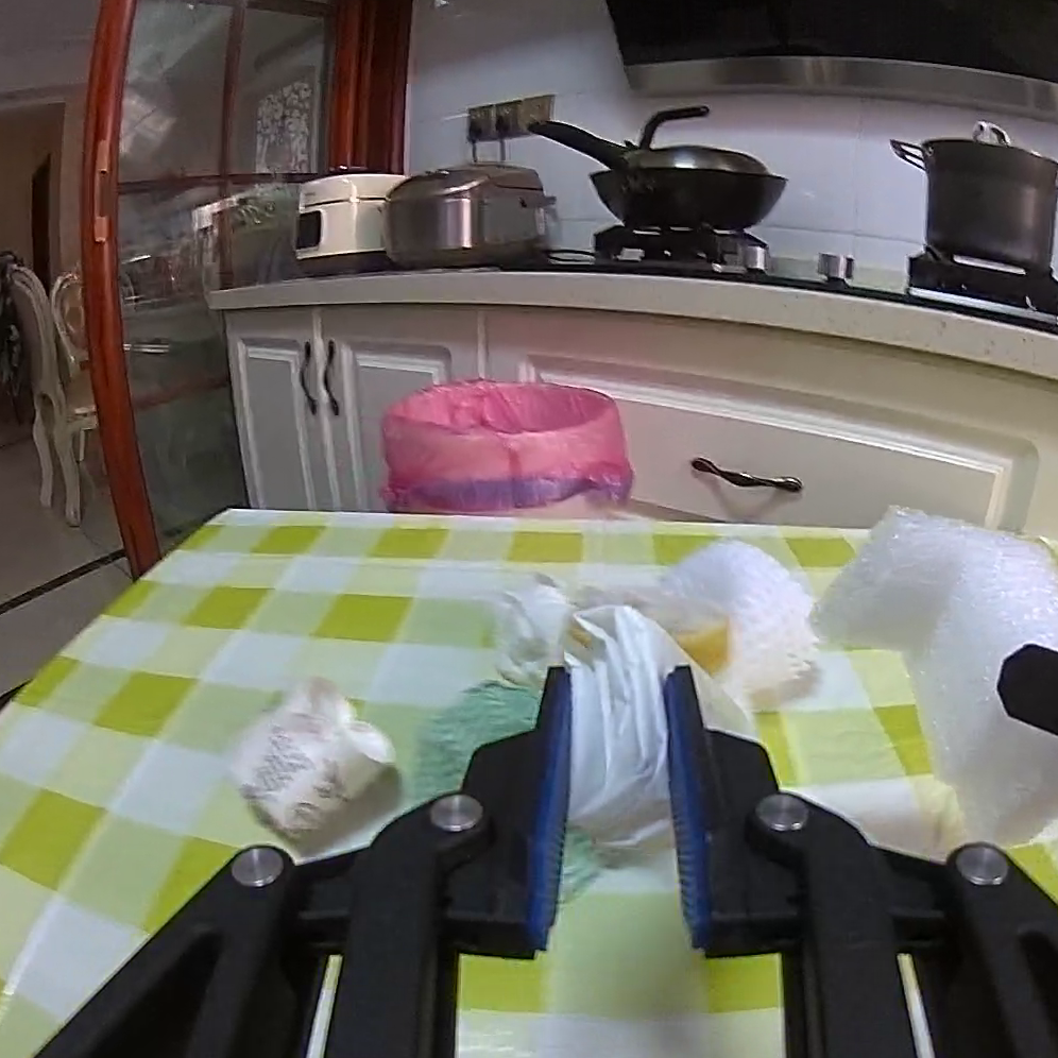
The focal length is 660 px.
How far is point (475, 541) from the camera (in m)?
0.526
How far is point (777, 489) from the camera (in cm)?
70.7
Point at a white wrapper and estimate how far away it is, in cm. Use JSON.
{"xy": [617, 733], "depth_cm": 12.7}
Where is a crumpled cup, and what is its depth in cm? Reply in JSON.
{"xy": [310, 763], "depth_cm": 23.4}
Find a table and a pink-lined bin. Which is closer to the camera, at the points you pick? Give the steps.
Table: pixel (94, 678), depth ≈ 31.7 cm
Pink-lined bin: pixel (504, 446), depth ≈ 56.4 cm
Compare the depths: 31.7 < 56.4
Closer: table
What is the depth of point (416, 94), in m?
1.405
